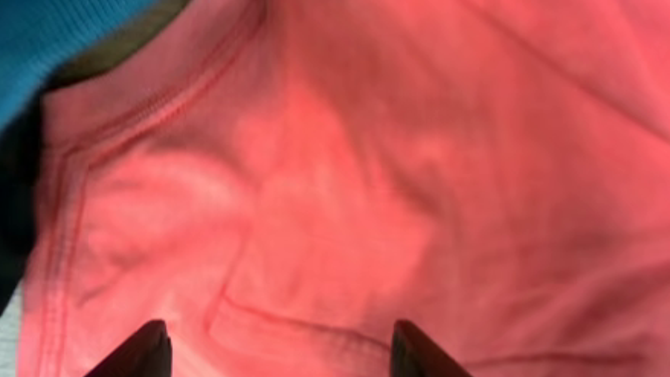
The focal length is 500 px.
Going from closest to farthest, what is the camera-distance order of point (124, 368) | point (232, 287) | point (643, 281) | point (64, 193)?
1. point (124, 368)
2. point (64, 193)
3. point (232, 287)
4. point (643, 281)

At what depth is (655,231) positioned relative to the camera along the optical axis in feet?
0.713

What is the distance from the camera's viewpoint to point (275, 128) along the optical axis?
17.2 cm

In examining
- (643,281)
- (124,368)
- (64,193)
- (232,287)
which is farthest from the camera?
(643,281)

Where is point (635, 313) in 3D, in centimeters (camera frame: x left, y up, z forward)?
(-12.7, -5.3, 22.5)

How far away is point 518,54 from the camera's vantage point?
0.610 feet

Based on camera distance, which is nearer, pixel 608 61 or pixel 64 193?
pixel 64 193

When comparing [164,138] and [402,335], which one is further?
[164,138]

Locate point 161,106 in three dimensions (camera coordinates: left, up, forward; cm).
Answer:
(5.9, 2.8, 16.1)

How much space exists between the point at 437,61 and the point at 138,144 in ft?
0.357

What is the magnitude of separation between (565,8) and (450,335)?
13.2 centimetres

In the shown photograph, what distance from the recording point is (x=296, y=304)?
18.8 cm

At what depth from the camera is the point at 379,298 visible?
0.195m

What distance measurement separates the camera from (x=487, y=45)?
0.599 feet

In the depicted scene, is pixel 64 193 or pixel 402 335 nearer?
pixel 402 335

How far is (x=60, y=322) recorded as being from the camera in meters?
0.169

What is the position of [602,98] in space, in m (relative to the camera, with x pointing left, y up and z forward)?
(-0.101, 0.035, 0.198)

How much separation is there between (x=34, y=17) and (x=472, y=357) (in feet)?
0.646

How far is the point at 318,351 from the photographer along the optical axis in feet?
0.638

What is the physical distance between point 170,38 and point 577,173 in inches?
6.35

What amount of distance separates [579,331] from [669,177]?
0.239 feet

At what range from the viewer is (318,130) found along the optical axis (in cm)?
17.5

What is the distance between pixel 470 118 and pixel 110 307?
14.8 cm
